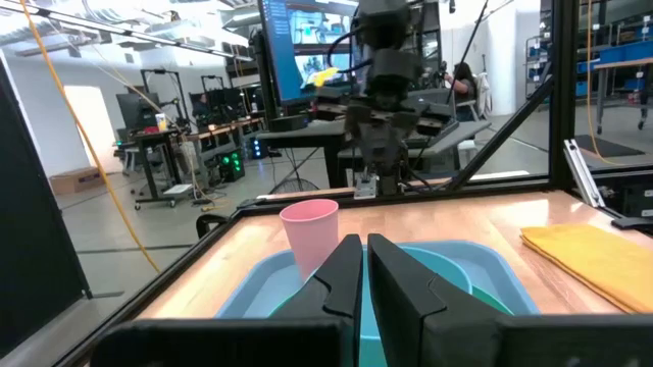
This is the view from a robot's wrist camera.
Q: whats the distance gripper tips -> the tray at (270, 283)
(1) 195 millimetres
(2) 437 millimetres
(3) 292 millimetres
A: (2) 437 millimetres
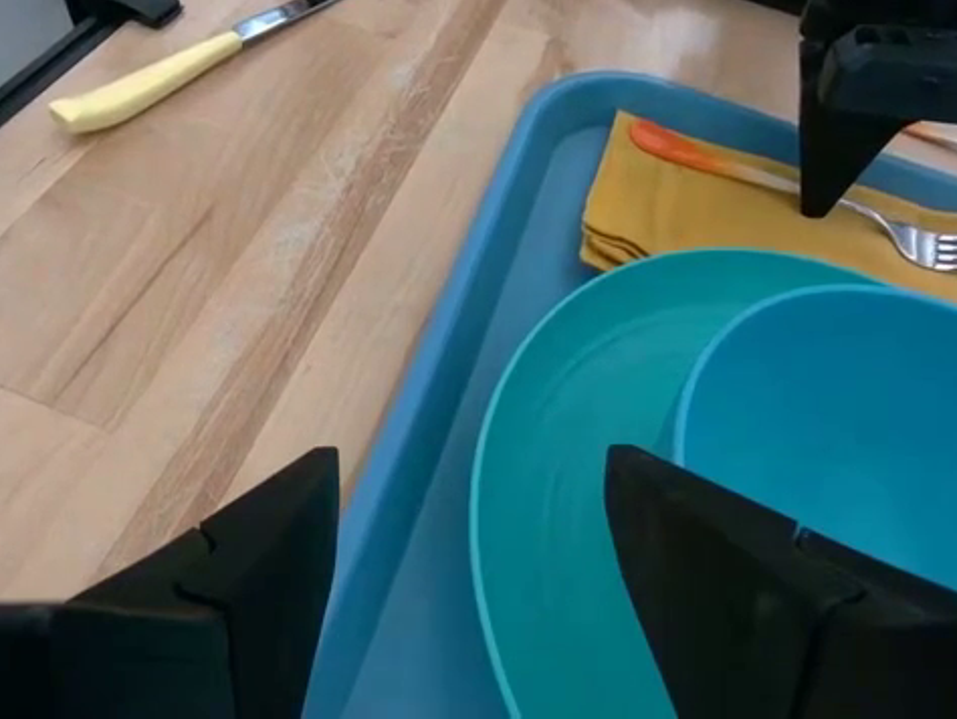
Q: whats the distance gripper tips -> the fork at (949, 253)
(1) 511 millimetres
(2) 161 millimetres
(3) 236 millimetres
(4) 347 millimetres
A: (4) 347 millimetres
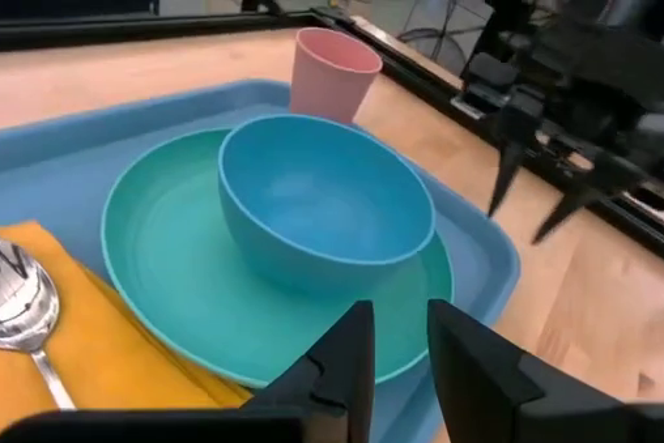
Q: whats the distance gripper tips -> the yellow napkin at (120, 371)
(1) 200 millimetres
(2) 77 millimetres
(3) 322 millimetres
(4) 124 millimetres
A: (1) 200 millimetres
